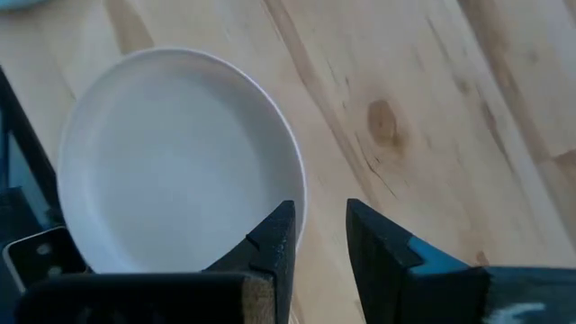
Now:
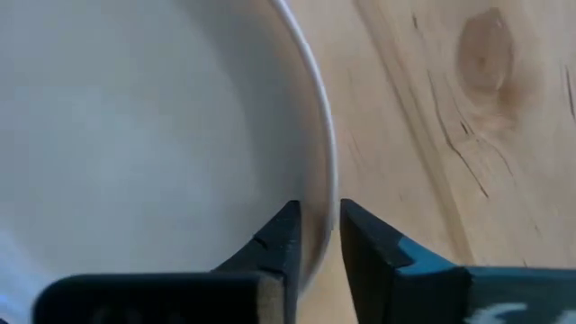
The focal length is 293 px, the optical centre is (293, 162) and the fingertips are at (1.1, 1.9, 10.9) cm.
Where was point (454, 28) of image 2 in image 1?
[364, 108]
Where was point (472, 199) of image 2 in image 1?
[387, 198]
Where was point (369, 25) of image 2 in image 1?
[321, 107]
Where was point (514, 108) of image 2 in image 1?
[401, 148]
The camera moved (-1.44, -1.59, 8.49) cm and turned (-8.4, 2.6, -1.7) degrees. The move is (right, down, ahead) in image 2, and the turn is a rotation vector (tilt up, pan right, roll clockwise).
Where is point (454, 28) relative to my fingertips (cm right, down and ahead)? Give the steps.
Match in image 1: (364, 108)
Lens distortion: small
Corrected for the turn = (364, 108) rotated by (8.4, -2.6, 1.7) degrees = (355, 65)
Disparity in x = 355 - 454 = -99 px
Pixels from centre = 355 - 293 = 62 px
Depth = (focal length * move right - pixels from centre * move ahead) / disparity = (293 * (-1.44) - 62 * 8.49) / (-99) = (-421.92 - 526.38) / (-99) = -948.3 / (-99) = 9.6 cm
Right of the camera = (x - centre x) * depth / focal length = (454 - 293) * 9.6 / 293 = 5.3 cm
Down from the camera = (y - centre y) * depth / focal length = (28 - 162) * 9.6 / 293 = -4.4 cm
Offset = (right, down, depth) - fingertips = (5.3, -4.4, 9.6) - (1.1, 1.9, 10.9) = (4.2, -6.3, -1.3) cm
Between the fingers? no
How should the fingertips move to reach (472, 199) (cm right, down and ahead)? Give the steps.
Match in image 1: (387, 198)
Lens distortion: small
Corrected for the turn = (387, 198) rotated by (8.4, -2.6, 1.7) degrees = (371, 157)
Disparity in x = 371 - 472 = -101 px
Pixels from centre = 371 - 293 = 78 px
Depth = (focal length * move right - pixels from centre * move ahead) / disparity = (293 * (-1.44) - 78 * 8.49) / (-101) = (-421.92 - 662.22) / (-101) = -1084.14 / (-101) = 10.7 cm
Right of the camera = (x - centre x) * depth / focal length = (472 - 293) * 10.7 / 293 = 6.5 cm
Down from the camera = (y - centre y) * depth / focal length = (199 - 162) * 10.7 / 293 = 1.4 cm
Offset = (right, down, depth) - fingertips = (6.5, 1.4, 10.7) - (1.1, 1.9, 10.9) = (5.4, -0.5, -0.2) cm
Between the fingers? no
